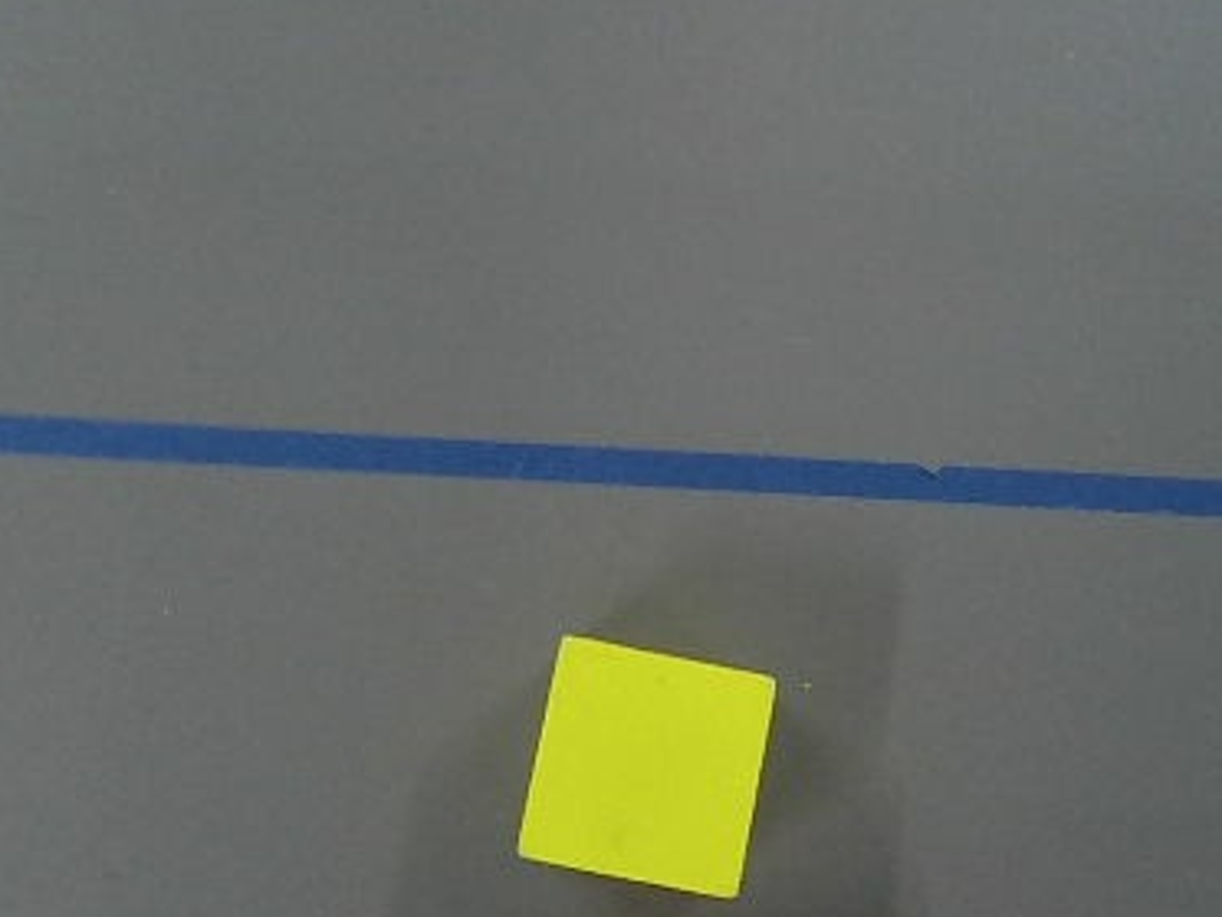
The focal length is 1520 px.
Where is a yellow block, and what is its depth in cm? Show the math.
Position in the image: (652, 741)
Edge pixels: (541, 745), (757, 789)
Span in the image = √((757 − 541)² + (789 − 745)²) = 220 px
Real span ≈ 5.1 cm
Depth = focal length × real span / span in the image = 1520 × 5.1 / 220 = 35.2 cm
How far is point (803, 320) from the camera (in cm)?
41.9
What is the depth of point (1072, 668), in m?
0.410
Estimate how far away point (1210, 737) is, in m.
0.409
